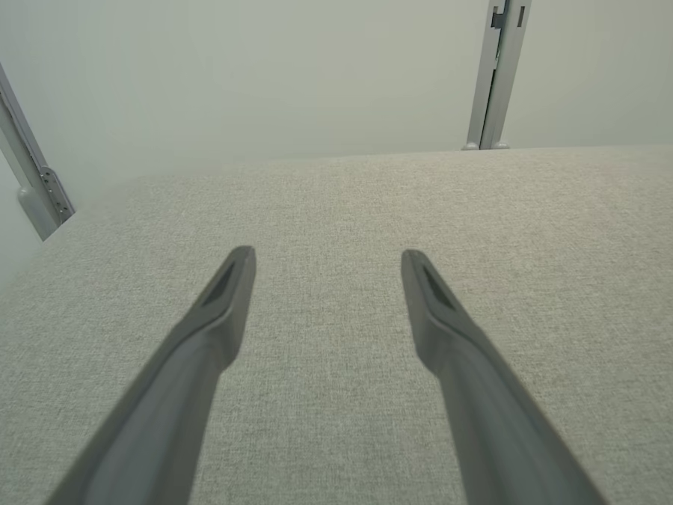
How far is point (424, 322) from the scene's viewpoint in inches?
3.44

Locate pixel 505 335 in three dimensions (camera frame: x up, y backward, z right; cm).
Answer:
(-4.9, -22.3, 10.0)

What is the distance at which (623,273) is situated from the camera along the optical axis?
0.850ft

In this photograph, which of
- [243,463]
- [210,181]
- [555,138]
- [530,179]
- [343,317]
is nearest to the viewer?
[243,463]

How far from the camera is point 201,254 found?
296 mm

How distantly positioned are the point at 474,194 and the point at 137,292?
12.01 inches

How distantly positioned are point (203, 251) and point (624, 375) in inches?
11.47

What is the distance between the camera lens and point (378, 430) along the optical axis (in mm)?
186

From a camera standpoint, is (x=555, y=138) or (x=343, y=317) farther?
(x=555, y=138)

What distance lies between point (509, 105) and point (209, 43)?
24.50 inches

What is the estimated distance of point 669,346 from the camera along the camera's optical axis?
21.4 centimetres

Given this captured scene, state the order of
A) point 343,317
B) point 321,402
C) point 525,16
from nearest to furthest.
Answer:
point 321,402
point 343,317
point 525,16

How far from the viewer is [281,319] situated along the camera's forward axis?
0.238 m

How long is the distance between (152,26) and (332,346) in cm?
73.7

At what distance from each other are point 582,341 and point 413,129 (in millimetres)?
661

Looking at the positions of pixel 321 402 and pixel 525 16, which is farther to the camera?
pixel 525 16

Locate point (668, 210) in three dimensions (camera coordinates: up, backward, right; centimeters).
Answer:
(3.6, -31.9, 28.7)

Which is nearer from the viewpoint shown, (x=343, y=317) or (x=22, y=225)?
(x=343, y=317)

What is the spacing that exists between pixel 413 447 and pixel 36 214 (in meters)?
0.877

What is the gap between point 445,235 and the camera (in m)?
0.301

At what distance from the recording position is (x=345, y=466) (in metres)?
0.175

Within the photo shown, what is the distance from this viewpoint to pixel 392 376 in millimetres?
206

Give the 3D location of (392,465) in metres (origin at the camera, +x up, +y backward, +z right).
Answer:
(-0.100, -0.174, 0.026)
